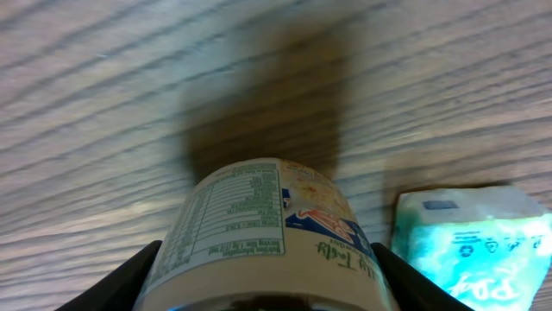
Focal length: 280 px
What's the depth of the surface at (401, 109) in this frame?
That's 0.107 m.
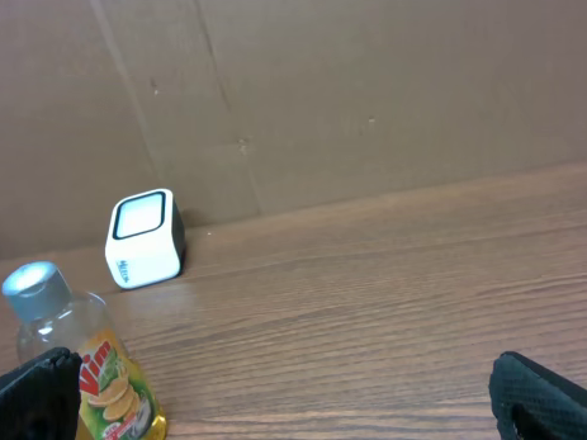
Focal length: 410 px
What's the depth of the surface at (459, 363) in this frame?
That's 0.311 m.
